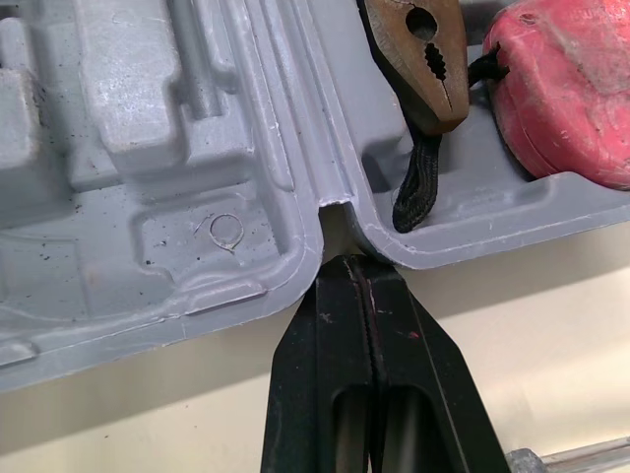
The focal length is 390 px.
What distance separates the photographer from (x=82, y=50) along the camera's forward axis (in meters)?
0.09

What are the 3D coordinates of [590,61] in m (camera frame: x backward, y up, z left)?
(-0.092, 0.042, -0.065)

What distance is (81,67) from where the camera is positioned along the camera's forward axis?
0.08 m

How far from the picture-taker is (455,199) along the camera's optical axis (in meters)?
0.10

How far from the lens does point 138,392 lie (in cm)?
10.0

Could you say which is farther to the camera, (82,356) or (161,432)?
(161,432)

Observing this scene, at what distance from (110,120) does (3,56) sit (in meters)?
0.05

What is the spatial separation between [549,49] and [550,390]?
0.09m

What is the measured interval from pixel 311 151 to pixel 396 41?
1.37 inches

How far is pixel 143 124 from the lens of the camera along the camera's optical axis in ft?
0.26

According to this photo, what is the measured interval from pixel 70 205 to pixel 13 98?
2.6 cm

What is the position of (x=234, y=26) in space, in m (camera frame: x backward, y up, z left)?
(-0.089, 0.049, 0.019)

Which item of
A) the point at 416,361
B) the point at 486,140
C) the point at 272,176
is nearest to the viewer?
the point at 416,361

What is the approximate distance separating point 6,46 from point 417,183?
4.42 inches

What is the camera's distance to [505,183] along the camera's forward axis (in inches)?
4.14

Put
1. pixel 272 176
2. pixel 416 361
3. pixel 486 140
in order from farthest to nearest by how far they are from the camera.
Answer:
pixel 486 140 > pixel 272 176 > pixel 416 361

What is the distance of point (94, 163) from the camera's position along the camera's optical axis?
0.09m

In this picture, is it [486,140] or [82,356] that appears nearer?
[82,356]

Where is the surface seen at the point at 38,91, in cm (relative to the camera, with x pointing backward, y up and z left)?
(-9.1, 3.5, 6.6)

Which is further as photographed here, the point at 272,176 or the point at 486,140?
the point at 486,140

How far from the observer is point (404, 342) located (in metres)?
0.06

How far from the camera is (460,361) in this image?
62 millimetres

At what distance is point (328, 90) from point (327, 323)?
5.2 centimetres
